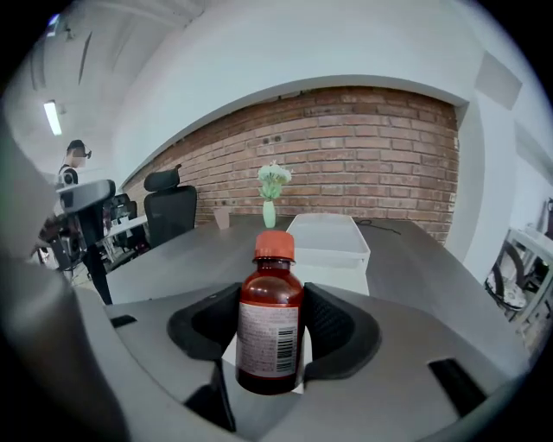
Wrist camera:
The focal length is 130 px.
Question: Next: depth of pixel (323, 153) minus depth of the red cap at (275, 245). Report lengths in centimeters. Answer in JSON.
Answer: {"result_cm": 51.9}

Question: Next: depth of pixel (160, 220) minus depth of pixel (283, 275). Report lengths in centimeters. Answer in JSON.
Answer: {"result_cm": 70.6}

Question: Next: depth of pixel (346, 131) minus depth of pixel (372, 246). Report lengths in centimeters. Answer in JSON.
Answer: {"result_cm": 13.7}

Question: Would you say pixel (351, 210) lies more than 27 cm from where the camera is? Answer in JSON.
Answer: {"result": true}

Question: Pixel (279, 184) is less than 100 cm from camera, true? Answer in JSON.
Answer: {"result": true}

